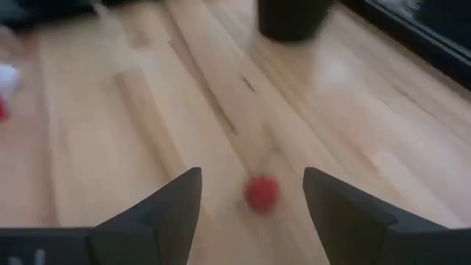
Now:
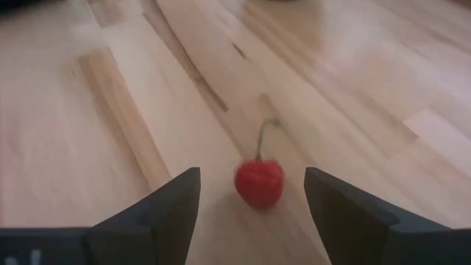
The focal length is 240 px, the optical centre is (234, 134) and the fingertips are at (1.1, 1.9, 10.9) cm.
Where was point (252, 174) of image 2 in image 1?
[256, 186]
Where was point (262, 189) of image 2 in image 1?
[264, 198]
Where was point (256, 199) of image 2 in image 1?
[259, 207]
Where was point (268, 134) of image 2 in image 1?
[269, 156]
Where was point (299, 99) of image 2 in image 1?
[294, 131]
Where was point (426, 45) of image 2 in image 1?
[392, 98]
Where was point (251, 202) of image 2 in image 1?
[254, 209]
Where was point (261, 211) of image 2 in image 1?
[263, 217]
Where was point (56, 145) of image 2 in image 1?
[98, 148]
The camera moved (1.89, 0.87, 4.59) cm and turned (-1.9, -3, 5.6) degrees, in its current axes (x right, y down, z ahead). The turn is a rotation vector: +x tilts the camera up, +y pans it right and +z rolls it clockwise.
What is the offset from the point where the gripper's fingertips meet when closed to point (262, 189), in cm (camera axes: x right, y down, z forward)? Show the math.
Same point in image 1: (264, 198)
Lens distortion: small
Corrected for the turn = (264, 198) rotated by (1.9, 3, -5.6) degrees = (282, 186)
Disparity in x = 282 − 262 = 20 px
Pixels from centre = 282 − 234 = 48 px
Depth = (focal length × move right − pixels from centre × move ahead) / disparity = (240 × 1.89 − 48 × 4.59) / 20 = (453.6 − 220.32) / 20 = 233.28 / 20 = 11.7 cm
Right of the camera = (x − centre x) × depth / focal length = (262 − 234) × 11.7 / 240 = 1.4 cm
Down from the camera = (y − centre y) × depth / focal length = (189 − 134) × 11.7 / 240 = 2.7 cm
Offset = (right, down, depth) − fingertips = (1.4, 2.7, 11.7) − (1.1, 1.9, 10.9) = (0.3, 0.8, 0.8) cm
Is that point where the fingertips would close? maybe
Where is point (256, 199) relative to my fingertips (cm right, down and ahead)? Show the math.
Same point in image 1: (259, 207)
Lens distortion: small
Corrected for the turn = (259, 207) rotated by (1.9, 3, -5.6) degrees = (278, 196)
Disparity in x = 278 − 256 = 22 px
Pixels from centre = 278 − 234 = 44 px
Depth = (focal length × move right − pixels from centre × move ahead) / disparity = (240 × 1.89 − 44 × 4.59) / 22 = (453.6 − 201.96) / 22 = 251.64 / 22 = 11.4 cm
Right of the camera = (x − centre x) × depth / focal length = (256 − 234) × 11.4 / 240 = 1.0 cm
Down from the camera = (y − centre y) × depth / focal length = (199 − 134) × 11.4 / 240 = 3.1 cm
Offset = (right, down, depth) − fingertips = (1.0, 3.1, 11.4) − (1.1, 1.9, 10.9) = (-0.1, 1.2, 0.5) cm
Is that point where the fingertips would close? maybe
